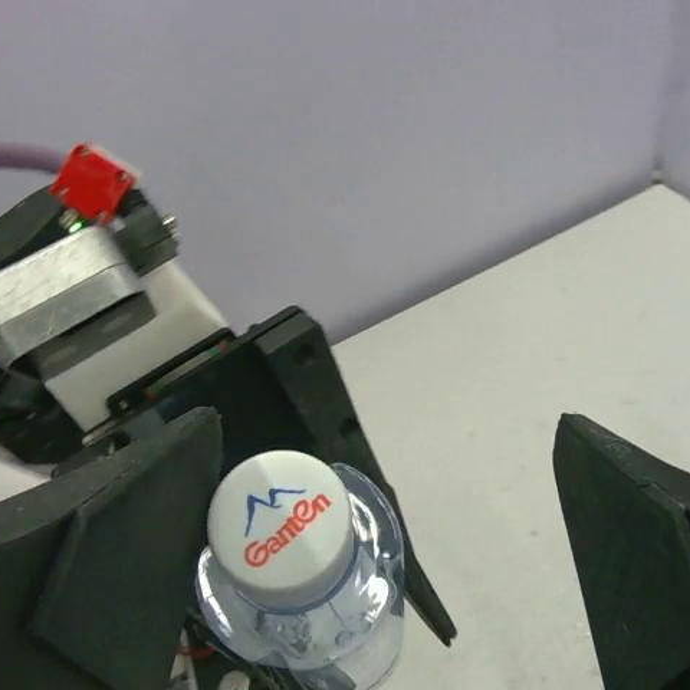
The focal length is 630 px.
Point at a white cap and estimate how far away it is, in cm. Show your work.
Location: (279, 509)
Endpoints: (270, 451), (290, 606)
Size in pixels = √((290 − 270)² + (606 − 451)²) = 156 px
Actual size ≈ 3.4 cm
Distance = focal length × actual size / size in pixels = 630 × 3.4 / 156 = 13.7 cm
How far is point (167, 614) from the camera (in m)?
0.113
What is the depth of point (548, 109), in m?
0.790
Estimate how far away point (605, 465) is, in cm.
11.2
